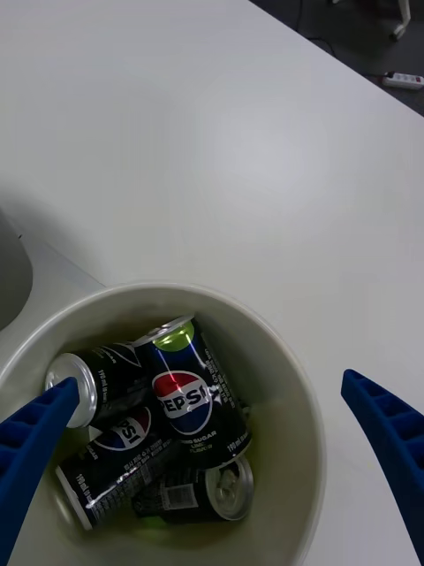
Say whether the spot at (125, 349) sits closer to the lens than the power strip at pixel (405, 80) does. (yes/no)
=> yes
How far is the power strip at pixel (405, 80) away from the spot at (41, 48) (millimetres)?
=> 1959 millimeters
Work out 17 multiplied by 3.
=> 17 multiplied by 3 is 51.
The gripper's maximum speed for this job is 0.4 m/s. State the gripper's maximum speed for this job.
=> 0.4 m/s
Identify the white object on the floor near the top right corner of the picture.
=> A power strip
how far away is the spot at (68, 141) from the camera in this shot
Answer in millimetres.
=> 506 millimeters
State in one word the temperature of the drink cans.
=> Unknown
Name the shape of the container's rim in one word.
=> Round
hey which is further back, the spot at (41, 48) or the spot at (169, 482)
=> the spot at (41, 48)
